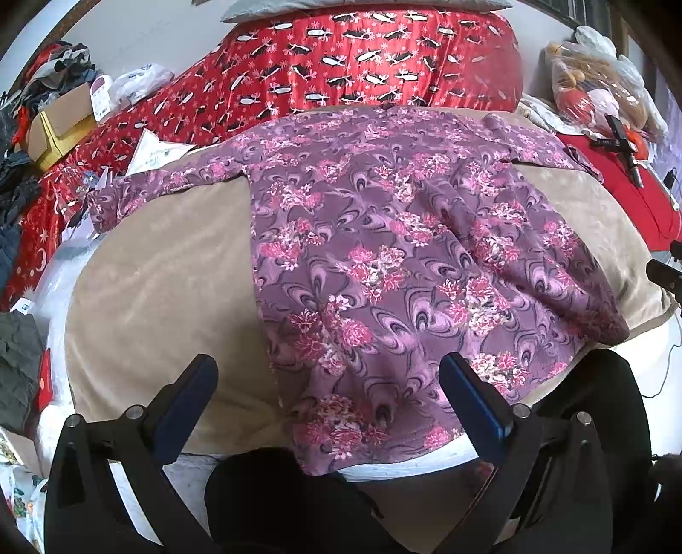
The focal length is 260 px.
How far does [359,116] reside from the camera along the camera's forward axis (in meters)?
0.427

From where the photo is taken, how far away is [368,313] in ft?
0.663

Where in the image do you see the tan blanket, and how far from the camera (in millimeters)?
(161, 272), 266 millimeters

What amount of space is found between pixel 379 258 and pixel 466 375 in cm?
15.9

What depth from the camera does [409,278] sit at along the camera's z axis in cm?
21.8

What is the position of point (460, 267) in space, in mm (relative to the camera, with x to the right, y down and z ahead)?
(120, -11, 219)

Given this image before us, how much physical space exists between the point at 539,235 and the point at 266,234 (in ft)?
1.019

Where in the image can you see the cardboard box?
(59,123)

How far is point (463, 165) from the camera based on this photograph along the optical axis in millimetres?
298

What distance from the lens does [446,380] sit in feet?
0.313

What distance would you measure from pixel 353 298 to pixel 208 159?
1.250ft

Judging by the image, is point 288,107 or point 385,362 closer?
point 385,362

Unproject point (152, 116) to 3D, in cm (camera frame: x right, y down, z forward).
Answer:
(-46.7, -43.2, 47.7)

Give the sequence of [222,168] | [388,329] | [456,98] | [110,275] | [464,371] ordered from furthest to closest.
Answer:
[456,98], [222,168], [110,275], [388,329], [464,371]

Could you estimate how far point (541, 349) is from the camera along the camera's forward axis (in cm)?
17.5

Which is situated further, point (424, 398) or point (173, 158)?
point (173, 158)

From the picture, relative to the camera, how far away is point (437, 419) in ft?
0.496

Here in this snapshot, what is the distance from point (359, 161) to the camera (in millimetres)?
315

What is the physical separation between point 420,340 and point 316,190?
0.656 feet

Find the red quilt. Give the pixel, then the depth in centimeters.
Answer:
[361,56], 42.8 centimeters
